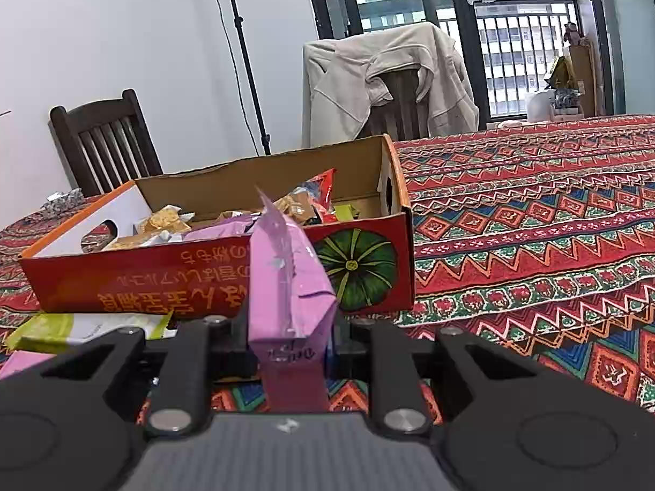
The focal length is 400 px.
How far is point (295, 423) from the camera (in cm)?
5.6
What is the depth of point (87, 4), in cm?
103.0
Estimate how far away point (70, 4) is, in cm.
94.9
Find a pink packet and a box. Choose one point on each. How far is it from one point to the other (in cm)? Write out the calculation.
Pink packet: pixel (292, 299), depth: about 9.9 cm
Box: pixel (191, 277), depth: about 25.9 cm
Difference in the image plane: about 7.0 cm
Depth difference = 25.9 - 9.9 = 16.0 cm
Distance = sqrt(difference in the image plane^2 + depth difference^2) = sqrt(7.0^2 + 16.0^2) = 17.5 cm
